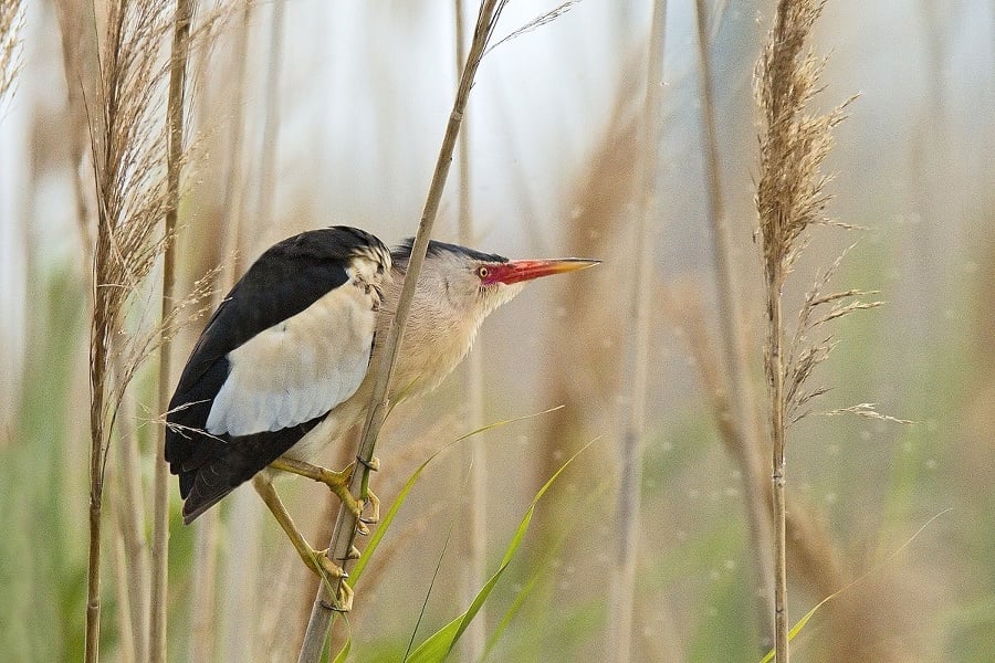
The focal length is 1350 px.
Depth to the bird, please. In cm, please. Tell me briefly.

Approximately 77.0 centimeters.

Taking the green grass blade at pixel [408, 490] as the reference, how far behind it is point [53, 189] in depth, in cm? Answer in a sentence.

Point [53, 189] is farther by 29.1 centimeters.

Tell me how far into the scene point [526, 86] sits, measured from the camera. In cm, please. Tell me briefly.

107.0 centimeters.

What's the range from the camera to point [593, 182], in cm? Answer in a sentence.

It's 96.5 centimeters away.

